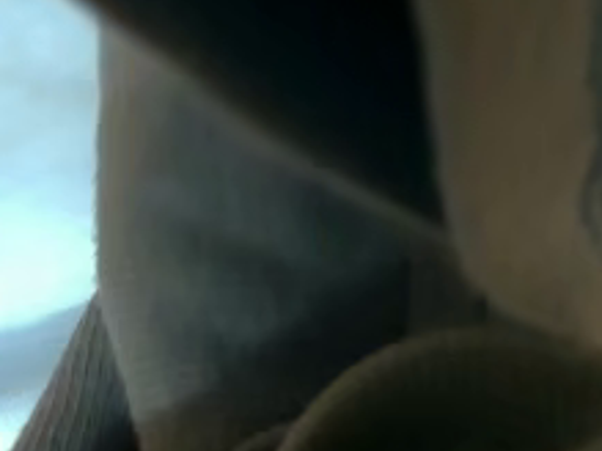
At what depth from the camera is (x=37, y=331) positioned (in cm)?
15.2

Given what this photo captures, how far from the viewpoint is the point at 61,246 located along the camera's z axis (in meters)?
0.147

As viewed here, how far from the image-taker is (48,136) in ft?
0.468

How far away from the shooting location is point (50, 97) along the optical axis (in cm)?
14.1

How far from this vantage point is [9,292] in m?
0.151

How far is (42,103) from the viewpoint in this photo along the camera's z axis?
14.2 centimetres
